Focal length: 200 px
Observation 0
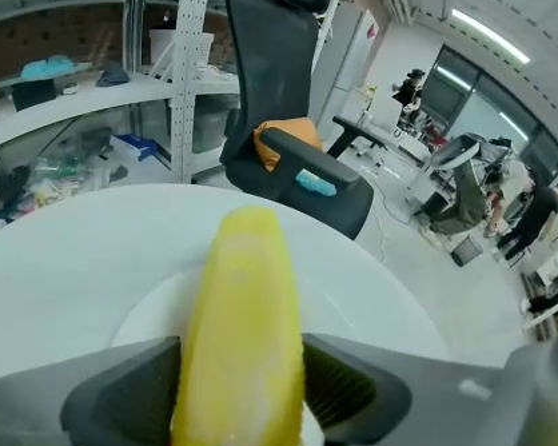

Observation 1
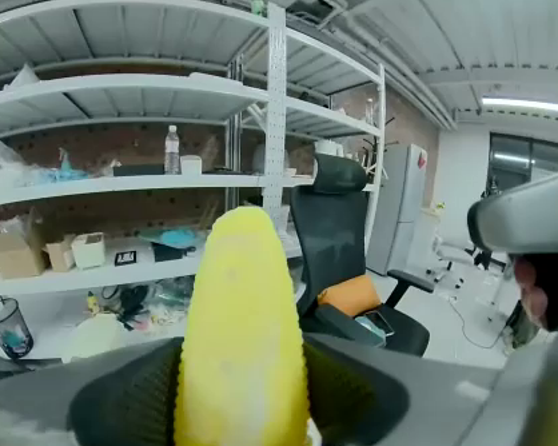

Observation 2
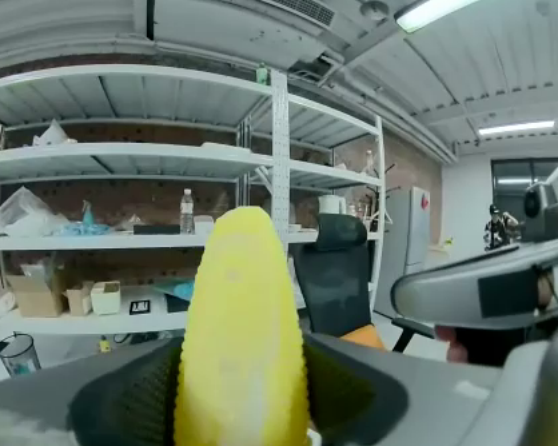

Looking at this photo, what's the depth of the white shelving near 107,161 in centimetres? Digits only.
83.7

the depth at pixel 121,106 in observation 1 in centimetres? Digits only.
79.8

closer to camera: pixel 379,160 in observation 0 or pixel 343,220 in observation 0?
pixel 343,220 in observation 0

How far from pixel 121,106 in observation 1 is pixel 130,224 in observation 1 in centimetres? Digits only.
78.9

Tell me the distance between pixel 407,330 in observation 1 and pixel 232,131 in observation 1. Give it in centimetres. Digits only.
155.7

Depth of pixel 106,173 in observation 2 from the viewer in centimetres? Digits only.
99.2

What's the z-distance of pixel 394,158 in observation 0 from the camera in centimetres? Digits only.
312.5

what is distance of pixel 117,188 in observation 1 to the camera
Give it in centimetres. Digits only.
61.8

